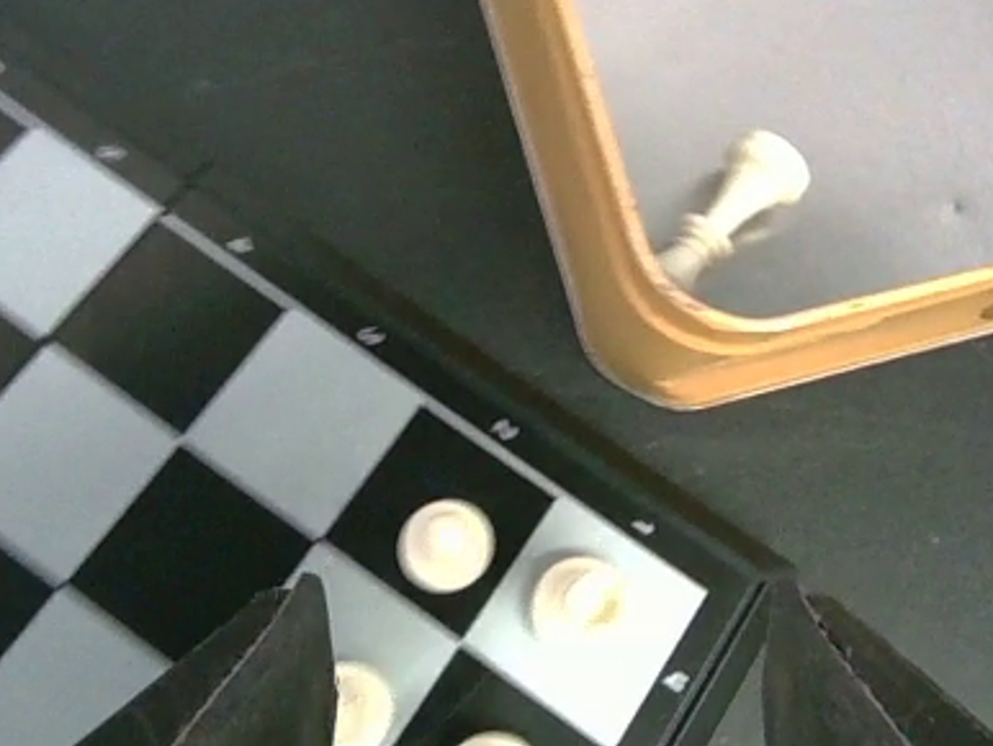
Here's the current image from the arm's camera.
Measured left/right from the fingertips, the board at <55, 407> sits 0.092 m to the left.
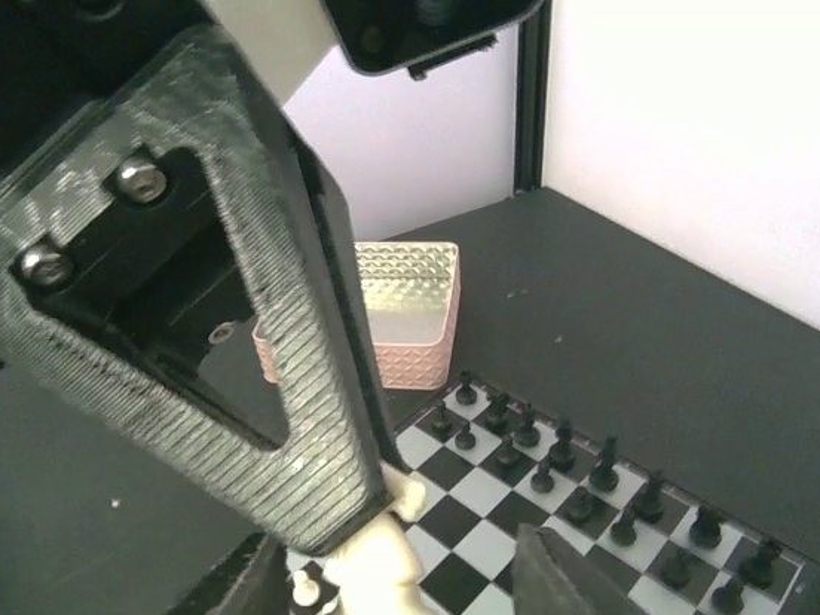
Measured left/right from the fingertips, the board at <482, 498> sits 0.059 m to the right.
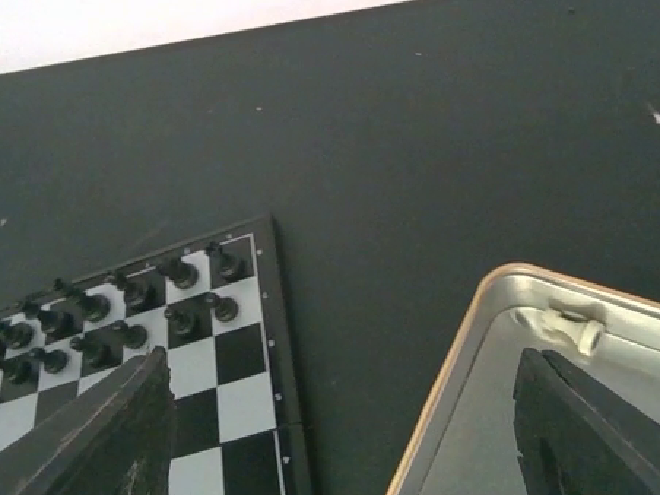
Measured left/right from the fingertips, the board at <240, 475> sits 0.050 m to the left.
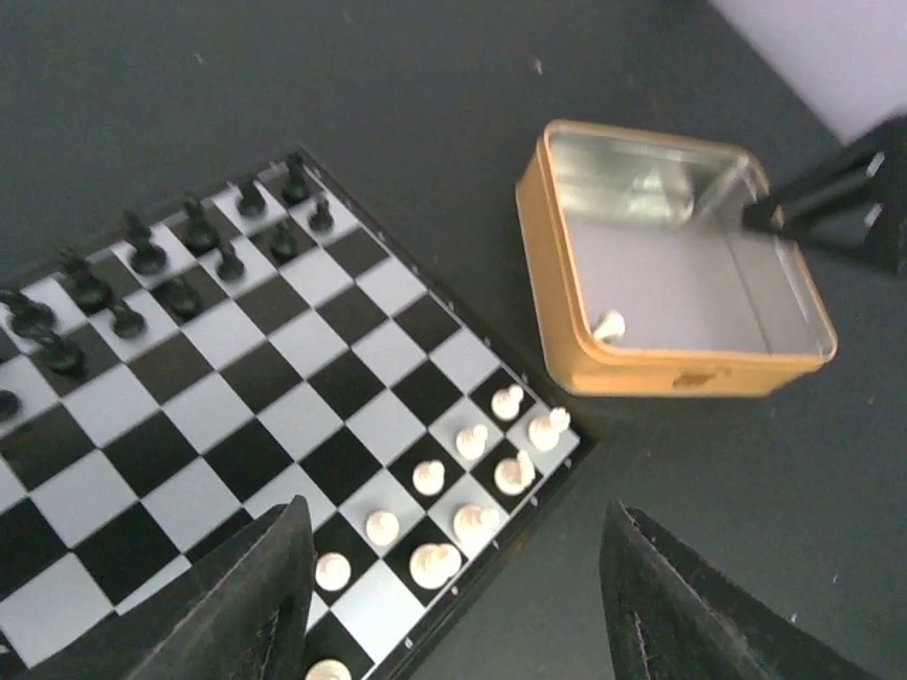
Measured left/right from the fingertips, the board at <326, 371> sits 0.074 m to the left.
